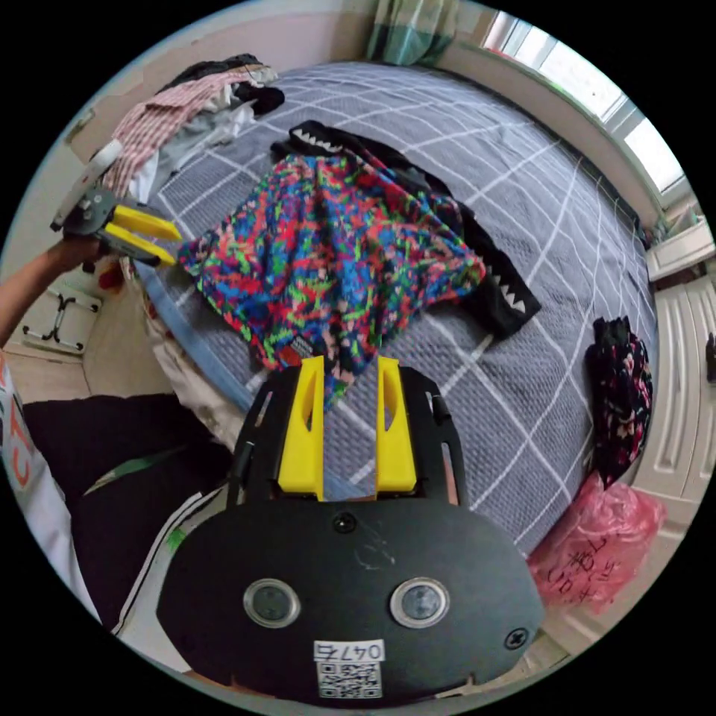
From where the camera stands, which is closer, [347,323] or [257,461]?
[257,461]

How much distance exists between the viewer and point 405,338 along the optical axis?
23.3 centimetres

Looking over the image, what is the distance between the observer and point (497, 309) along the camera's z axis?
22.6cm

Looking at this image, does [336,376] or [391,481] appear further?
[336,376]

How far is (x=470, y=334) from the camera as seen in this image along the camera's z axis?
0.792 feet

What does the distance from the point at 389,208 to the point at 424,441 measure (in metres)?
0.298

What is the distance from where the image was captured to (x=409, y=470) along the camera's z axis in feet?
0.205

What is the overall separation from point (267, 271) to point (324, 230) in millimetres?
88

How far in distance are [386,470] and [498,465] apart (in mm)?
271

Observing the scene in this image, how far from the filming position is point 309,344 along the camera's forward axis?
0.706ft

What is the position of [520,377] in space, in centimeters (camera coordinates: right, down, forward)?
(22.1, 2.1, 23.8)

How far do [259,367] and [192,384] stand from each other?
0.350 feet

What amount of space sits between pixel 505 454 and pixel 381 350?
0.228 meters

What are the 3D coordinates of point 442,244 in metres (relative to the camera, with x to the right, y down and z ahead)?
(0.104, -0.148, 0.229)

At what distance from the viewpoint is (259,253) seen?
222mm

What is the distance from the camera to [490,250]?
23.0 cm

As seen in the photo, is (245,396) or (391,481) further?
(245,396)

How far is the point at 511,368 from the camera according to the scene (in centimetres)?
23.9

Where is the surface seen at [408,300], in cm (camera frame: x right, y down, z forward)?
(5.4, -6.9, 22.5)

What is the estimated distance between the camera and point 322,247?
0.230 m

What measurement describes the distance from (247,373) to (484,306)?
29.7cm
